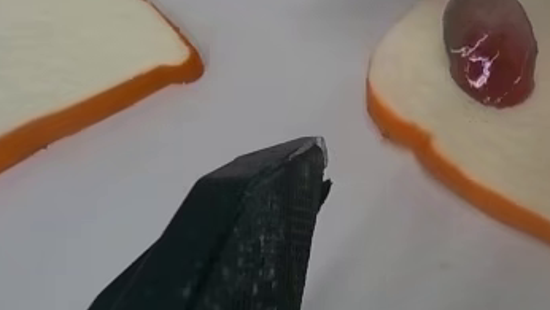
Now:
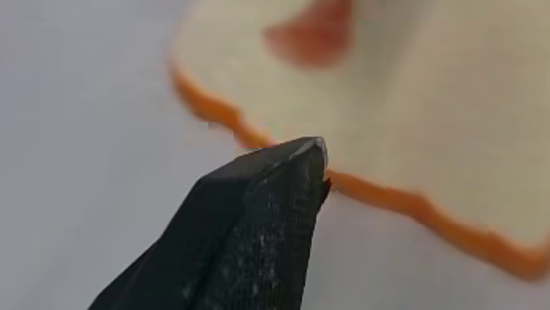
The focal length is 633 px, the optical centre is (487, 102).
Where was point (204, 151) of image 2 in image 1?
[392, 172]
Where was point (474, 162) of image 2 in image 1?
out of view
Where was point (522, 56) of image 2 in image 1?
out of view
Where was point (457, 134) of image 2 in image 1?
out of view
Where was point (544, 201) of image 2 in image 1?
out of view
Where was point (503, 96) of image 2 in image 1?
out of view
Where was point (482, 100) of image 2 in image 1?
out of view
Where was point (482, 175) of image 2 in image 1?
out of view
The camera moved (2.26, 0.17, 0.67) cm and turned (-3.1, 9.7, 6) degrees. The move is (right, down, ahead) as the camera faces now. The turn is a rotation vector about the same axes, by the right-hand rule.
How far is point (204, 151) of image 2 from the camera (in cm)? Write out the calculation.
Match in image 1: (392, 172)
Lens distortion: small
Corrected for the turn = (392, 172) rotated by (3.1, -9.7, -6) degrees = (286, 155)
Shift in x = 286 - 204 = 82 px
Pixels from centre = 286 - 487 = -201 px
Depth = (focal length * move right - pixels from centre * move ahead) / shift = (633 * 2.26 - (-201) * 0.67) / 82 = (1430.58 - (-134.67)) / 82 = 1565.25 / 82 = 19.1 cm
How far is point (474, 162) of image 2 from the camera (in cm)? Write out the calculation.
Match in image 1: out of view, so can't triangulate
Estimated depth: about 18.3 cm
